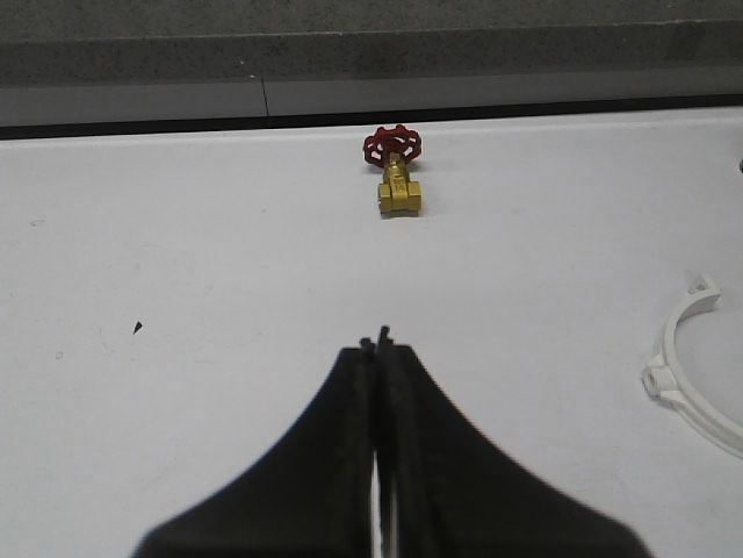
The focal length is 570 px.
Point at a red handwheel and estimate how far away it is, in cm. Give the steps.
Pixel: (401, 140)
Edges: (363, 149), (421, 141)
Size in pixels = √((421 - 363)² + (149 - 141)²) = 59 px
True size ≈ 5.0 cm
Depth = focal length × true size / size in pixels = 570 × 5.0 / 59 = 48.3 cm
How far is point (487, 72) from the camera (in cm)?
52.5
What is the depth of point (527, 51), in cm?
50.8
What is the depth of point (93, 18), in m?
0.498
